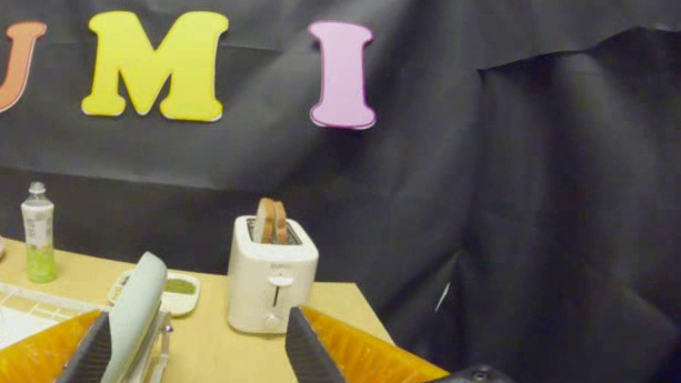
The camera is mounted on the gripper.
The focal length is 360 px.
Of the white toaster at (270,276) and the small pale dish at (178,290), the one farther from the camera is the small pale dish.
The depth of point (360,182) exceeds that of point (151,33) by 22cm.
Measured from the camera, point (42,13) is 53cm away.
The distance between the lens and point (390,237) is 91cm.
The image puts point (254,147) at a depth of 76cm.
